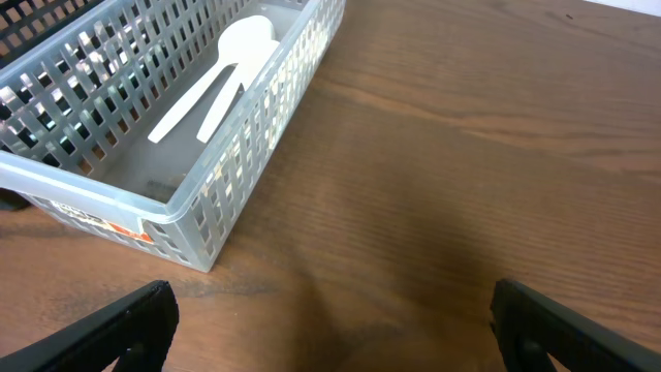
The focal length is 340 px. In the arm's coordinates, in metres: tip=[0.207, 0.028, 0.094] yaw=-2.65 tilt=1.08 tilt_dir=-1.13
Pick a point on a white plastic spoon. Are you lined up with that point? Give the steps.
White plastic spoon: pixel (249, 67)
Going straight down, the gripper lands at: (310, 368)
Error right in the picture ≈ -0.066 m
Error up in the picture ≈ 0.244 m
Picture right, in the arm's axes = (cos(yaw), sin(yaw)) = (cos(-2.65), sin(-2.65)) = (-0.882, -0.472)
Picture up, in the arm's axes = (-sin(yaw), cos(yaw)) = (0.472, -0.882)
Move = error right * picture right + error up * picture up = -0.066 * (-0.882, -0.472) + 0.244 * (0.472, -0.882) = (0.173, -0.184) m
New position = tip + move = (0.207, 0.028) + (0.173, -0.184) = (0.380, -0.156) m
Distance to move = sqrt(0.173^2 + (-0.184)^2) = 0.253 m
Lined up (within 0.02 m)? 0.253 >= 0.02, so no
